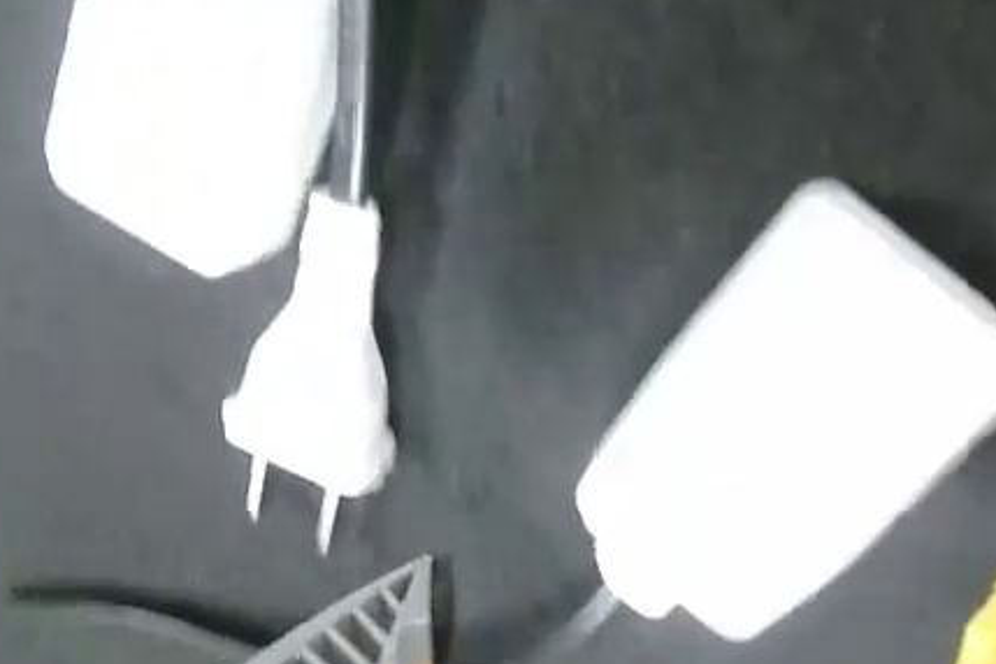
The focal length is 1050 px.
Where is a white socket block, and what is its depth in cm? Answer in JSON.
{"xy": [802, 449], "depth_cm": 12.4}
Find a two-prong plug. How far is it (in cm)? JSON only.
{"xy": [316, 377], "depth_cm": 15.3}
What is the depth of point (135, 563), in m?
0.191
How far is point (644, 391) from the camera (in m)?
0.136
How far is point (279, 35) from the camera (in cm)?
12.9
